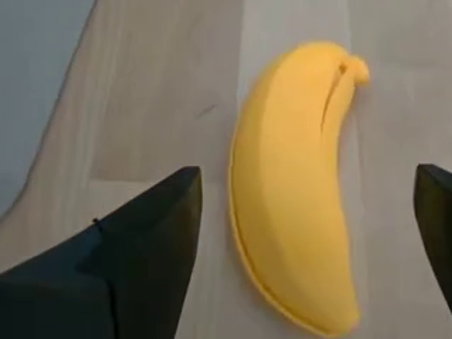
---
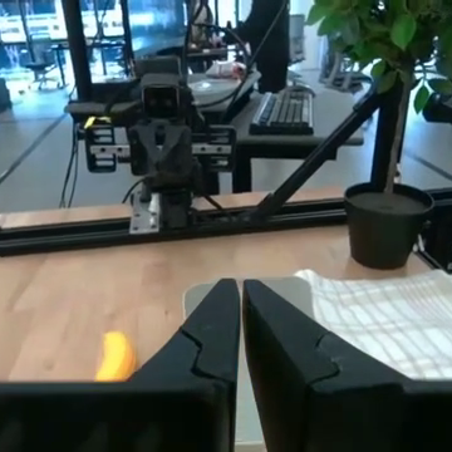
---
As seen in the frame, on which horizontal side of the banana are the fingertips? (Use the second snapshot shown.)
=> right
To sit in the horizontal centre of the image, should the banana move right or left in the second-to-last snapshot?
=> left
